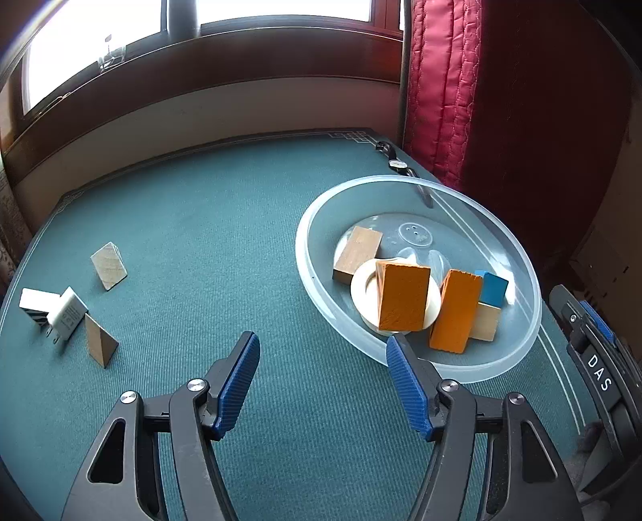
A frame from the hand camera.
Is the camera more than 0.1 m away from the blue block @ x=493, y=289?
yes
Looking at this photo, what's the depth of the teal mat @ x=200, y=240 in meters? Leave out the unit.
0.231
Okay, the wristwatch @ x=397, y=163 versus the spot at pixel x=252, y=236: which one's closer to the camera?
spot at pixel x=252, y=236
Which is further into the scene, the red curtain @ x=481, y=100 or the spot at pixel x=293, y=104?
spot at pixel x=293, y=104
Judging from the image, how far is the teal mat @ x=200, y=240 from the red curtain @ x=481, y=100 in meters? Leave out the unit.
0.402
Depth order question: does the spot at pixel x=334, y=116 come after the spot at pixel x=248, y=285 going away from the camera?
yes
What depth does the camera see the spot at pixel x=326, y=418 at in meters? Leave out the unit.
0.132
